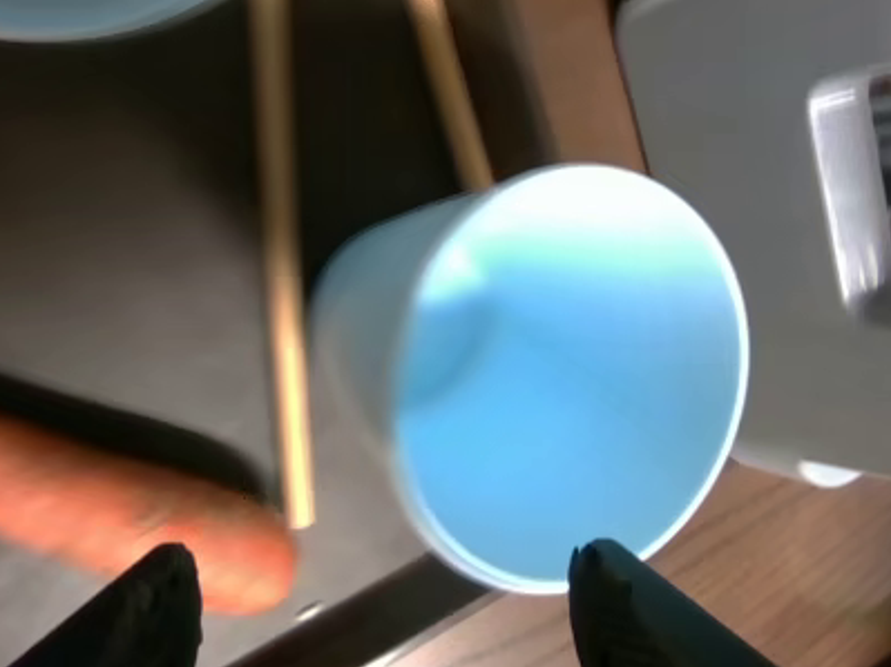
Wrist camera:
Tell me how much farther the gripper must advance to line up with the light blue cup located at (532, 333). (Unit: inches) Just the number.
3.7
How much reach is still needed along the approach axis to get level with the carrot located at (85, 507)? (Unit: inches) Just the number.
2.1
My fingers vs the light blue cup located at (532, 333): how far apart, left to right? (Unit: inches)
1.5 right
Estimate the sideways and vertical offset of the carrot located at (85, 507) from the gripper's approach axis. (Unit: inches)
2.5 left, 1.3 down
